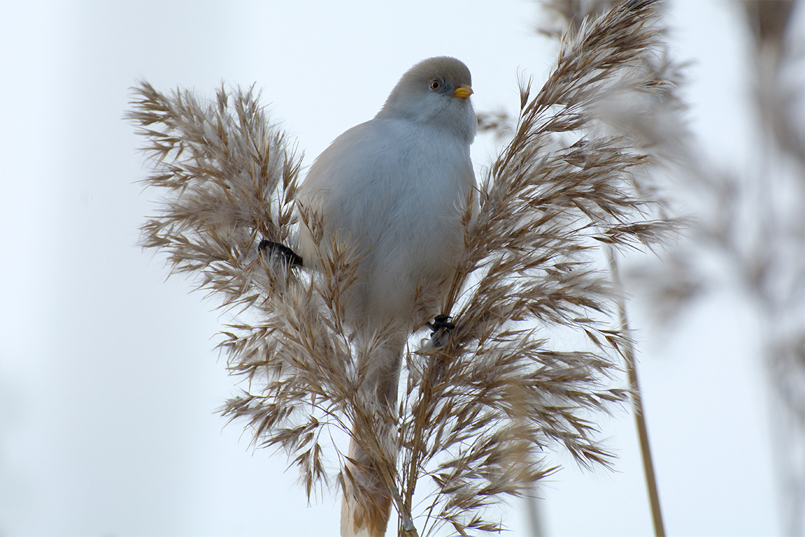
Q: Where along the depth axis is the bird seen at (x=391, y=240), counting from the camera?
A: Approx. 29.7 centimetres
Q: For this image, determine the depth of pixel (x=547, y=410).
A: Approx. 27.6 centimetres
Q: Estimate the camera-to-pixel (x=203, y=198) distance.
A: Approx. 28.7 centimetres
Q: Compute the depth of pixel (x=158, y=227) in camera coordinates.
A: Approx. 29.3 centimetres
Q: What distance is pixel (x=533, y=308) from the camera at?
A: Approx. 27.9 centimetres
